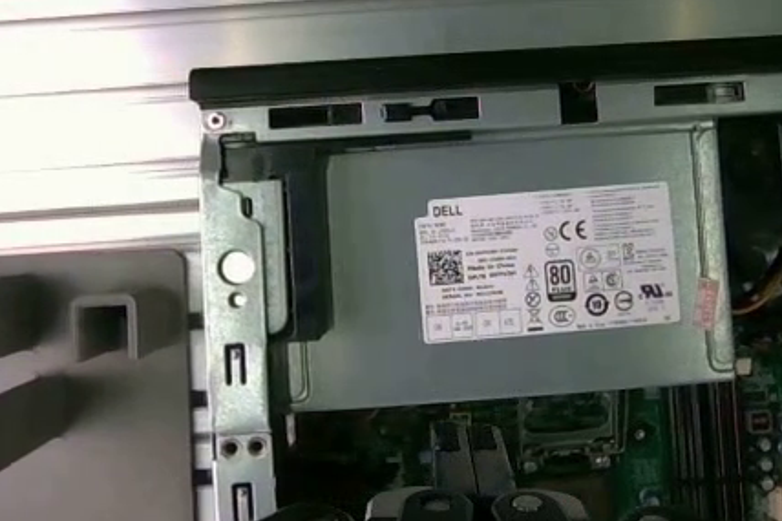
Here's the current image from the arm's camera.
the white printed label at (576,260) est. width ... 0.041 m
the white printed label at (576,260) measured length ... 0.077 m
